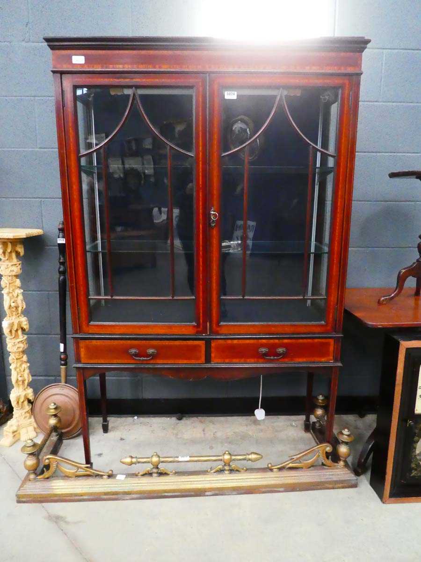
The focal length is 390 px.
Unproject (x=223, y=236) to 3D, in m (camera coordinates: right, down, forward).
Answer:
(0.05, -0.17, 1.51)

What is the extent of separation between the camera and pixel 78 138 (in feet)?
4.65

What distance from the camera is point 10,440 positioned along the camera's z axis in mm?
1935

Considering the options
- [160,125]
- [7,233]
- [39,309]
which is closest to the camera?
[160,125]

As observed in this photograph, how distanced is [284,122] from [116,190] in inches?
27.5

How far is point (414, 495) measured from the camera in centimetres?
160

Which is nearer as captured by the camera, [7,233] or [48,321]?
[7,233]

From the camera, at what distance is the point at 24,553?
53.5 inches

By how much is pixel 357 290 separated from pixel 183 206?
103 cm

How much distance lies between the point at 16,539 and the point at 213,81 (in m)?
1.81

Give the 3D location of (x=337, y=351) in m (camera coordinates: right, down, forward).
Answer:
(0.52, 0.29, 1.58)

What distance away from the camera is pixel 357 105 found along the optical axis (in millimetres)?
1406

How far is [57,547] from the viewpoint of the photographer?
1382mm

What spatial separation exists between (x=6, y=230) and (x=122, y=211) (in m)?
0.65

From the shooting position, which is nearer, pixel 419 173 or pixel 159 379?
pixel 419 173

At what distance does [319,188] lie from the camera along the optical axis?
1.50 m

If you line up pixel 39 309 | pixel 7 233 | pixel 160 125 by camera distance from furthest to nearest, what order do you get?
pixel 39 309
pixel 7 233
pixel 160 125

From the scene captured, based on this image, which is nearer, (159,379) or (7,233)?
(7,233)

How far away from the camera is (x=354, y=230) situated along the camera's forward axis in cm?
202

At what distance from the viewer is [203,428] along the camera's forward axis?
2.08 metres

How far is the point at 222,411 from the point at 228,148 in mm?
1450

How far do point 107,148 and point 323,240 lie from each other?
0.91 m

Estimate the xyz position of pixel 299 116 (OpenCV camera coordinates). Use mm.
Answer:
(338, -623, 1462)
